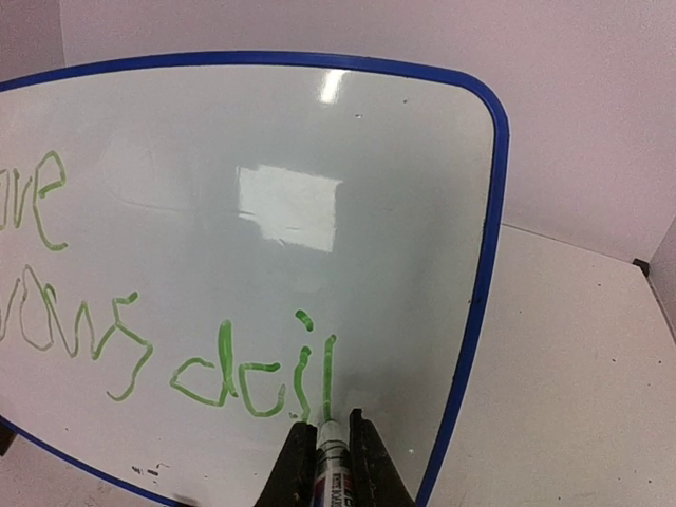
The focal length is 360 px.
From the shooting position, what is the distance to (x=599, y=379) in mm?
249

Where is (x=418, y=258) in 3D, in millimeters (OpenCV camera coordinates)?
(30, 1, 121)

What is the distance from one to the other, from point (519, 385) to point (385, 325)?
19.6cm

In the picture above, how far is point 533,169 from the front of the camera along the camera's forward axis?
42.4 centimetres

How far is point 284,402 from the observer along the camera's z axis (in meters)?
0.133

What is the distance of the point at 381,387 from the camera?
0.129 m

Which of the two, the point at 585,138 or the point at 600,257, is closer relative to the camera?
the point at 585,138

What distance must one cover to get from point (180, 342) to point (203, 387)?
0.021 meters

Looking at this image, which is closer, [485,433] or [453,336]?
[453,336]

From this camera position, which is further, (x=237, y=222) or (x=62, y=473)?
(x=62, y=473)

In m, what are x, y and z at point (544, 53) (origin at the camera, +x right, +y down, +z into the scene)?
(0.255, -0.239, 0.336)

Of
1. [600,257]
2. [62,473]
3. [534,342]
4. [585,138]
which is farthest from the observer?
[600,257]

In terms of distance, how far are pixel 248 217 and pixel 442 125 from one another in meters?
0.074

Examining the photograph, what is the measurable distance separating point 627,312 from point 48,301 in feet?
1.695

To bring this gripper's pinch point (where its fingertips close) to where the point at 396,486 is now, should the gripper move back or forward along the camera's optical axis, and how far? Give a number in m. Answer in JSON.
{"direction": "back", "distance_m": 0.033}

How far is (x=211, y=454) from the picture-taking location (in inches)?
5.49

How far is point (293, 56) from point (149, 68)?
59 millimetres

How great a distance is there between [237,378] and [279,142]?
9.0cm

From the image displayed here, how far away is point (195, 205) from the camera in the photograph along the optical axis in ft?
0.412

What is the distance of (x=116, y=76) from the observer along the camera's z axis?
0.121 meters

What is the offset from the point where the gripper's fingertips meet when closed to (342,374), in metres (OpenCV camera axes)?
(0.002, -0.007, 0.035)

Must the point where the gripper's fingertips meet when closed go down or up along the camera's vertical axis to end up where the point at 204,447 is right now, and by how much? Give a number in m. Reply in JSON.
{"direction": "down", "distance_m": 0.034}

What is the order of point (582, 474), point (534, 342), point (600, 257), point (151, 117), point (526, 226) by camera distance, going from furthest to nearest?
1. point (526, 226)
2. point (600, 257)
3. point (534, 342)
4. point (582, 474)
5. point (151, 117)

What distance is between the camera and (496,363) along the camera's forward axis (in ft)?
0.873

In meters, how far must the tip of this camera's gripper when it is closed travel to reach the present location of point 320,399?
0.038

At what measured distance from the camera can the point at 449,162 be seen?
116mm

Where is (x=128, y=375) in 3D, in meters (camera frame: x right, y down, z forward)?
(-0.089, 0.054, 0.138)
